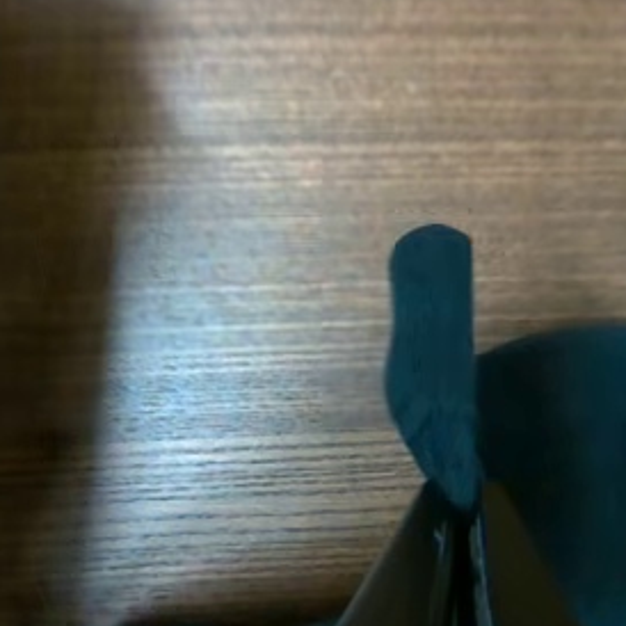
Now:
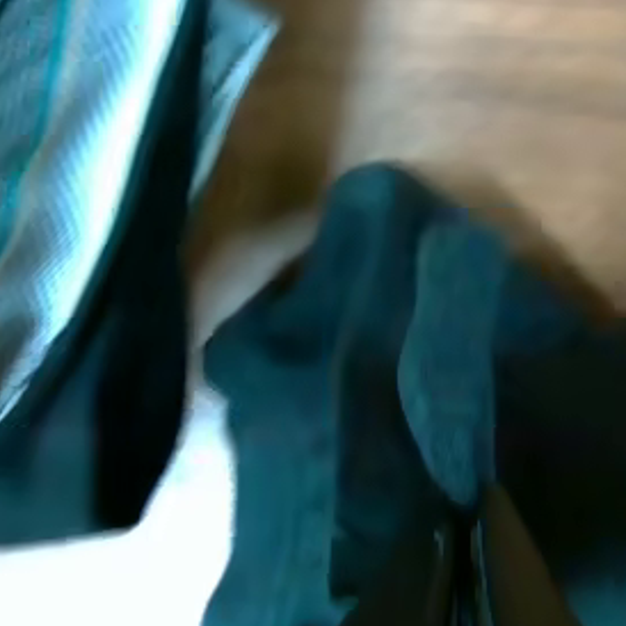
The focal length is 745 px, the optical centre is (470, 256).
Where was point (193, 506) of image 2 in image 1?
out of view
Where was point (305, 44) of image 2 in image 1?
[25, 568]
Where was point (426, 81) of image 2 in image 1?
[179, 597]
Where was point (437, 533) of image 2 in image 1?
on the gripper
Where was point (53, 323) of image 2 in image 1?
out of view
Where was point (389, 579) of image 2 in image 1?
on the gripper
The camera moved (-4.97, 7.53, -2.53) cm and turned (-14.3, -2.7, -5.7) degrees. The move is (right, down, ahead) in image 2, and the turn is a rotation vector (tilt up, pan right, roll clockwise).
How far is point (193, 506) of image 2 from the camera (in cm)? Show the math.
Same point in image 1: out of view, so can't triangulate
Estimated depth ≈ 22.8 cm
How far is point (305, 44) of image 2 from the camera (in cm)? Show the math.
Same point in image 1: (25, 568)
Lens distortion: small
With the camera's turn undone = (25, 568) rotated by (14.3, 2.7, 5.7) degrees = (79, 322)
Shift in y = 322 − 44 = 278 px
Pixels from centre = 322 − 256 = 66 px
Depth = (focal length × move down − pixels from centre × move ahead) / shift = (745 × 7.53 − 66 × (-2.53)) / 278 = (5609.85 − (-166.98)) / 278 = 5776.83 / 278 = 20.8 cm
